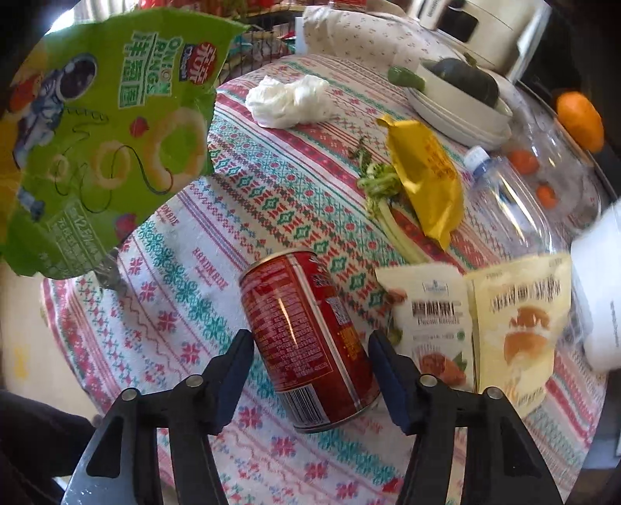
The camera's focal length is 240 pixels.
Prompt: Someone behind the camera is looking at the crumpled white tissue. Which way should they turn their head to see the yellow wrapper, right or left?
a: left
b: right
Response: b: right

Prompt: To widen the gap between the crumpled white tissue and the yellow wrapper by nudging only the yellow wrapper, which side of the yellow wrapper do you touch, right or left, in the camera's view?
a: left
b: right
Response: a: left

